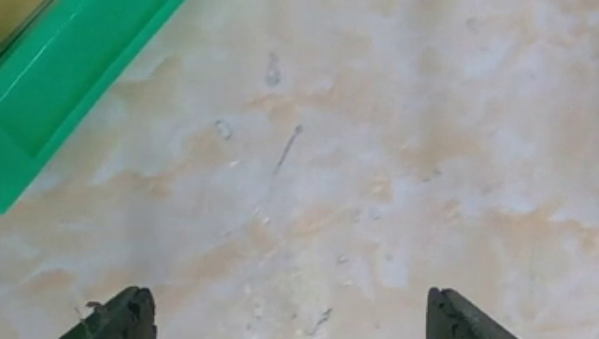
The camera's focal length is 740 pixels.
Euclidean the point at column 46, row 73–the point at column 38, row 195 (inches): 2
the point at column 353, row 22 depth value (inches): 10
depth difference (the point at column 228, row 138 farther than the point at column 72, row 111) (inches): 2
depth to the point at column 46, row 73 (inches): 7
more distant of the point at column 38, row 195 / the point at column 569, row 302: point at column 569, row 302
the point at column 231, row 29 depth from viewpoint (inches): 9
